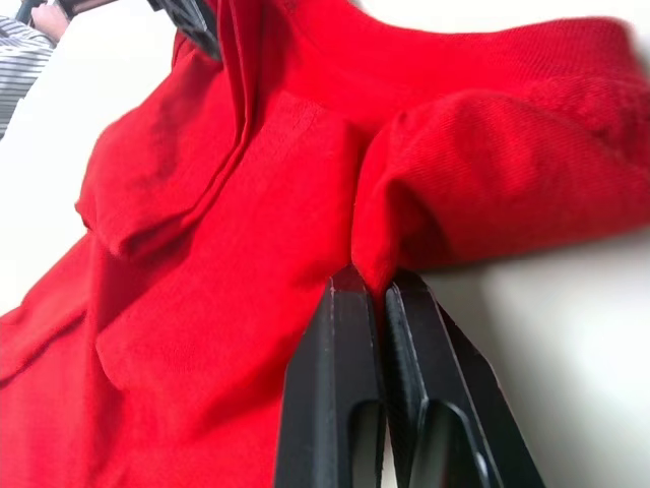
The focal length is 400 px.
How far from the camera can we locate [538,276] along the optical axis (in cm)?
8.9

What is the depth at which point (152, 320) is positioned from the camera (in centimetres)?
11.9

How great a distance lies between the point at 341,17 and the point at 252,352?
13.0 centimetres

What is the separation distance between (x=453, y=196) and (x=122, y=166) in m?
0.13

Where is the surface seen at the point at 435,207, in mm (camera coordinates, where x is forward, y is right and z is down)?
(79, 22, -7)

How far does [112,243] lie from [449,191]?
11.6 centimetres

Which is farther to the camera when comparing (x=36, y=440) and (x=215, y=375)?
(x=36, y=440)

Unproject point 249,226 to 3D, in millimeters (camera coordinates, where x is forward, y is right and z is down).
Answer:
(119, -23, -5)

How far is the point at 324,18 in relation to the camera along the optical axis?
15.9 centimetres

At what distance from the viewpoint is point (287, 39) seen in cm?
16.6

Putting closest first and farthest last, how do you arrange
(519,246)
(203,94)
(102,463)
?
(519,246), (102,463), (203,94)

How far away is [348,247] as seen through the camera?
0.311 ft

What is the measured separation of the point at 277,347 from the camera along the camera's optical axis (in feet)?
0.31

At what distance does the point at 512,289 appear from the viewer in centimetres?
9.2

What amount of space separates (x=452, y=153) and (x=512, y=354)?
4.6 cm

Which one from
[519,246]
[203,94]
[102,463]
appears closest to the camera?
[519,246]

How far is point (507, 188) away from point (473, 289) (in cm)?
3.0

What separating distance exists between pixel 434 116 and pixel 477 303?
44 mm

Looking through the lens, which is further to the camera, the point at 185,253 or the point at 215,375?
the point at 185,253

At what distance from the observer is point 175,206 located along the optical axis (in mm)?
145

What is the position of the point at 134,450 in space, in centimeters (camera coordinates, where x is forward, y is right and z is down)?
(12.1, -5.8, 6.3)

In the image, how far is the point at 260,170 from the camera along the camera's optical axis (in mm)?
130

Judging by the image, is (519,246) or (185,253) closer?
(519,246)
